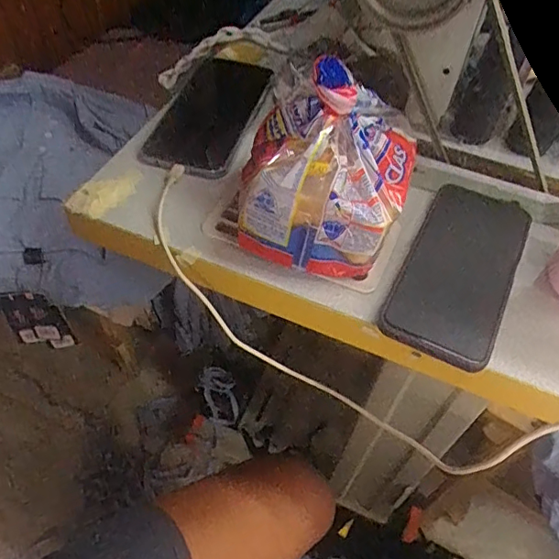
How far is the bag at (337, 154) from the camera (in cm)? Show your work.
Edge pixels: (339, 58), (243, 249)
True size parallel to the image plane ≈ 15.6 cm
Size in the image = √((339 - 243)² + (249 - 58)²) = 214 px
Focal length ≈ 520 px
Distance = focal length · true size / size in the image = 520 · 15.6 / 214 = 37.9 cm
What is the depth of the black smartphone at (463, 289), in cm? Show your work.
Edge pixels: (481, 194), (427, 354)
True size parallel to the image plane ≈ 13.0 cm
Size in the image = √((481 - 427)² + (354 - 194)²) = 169 px
Distance = focal length · true size / size in the image = 520 · 13.0 / 169 = 40.0 cm
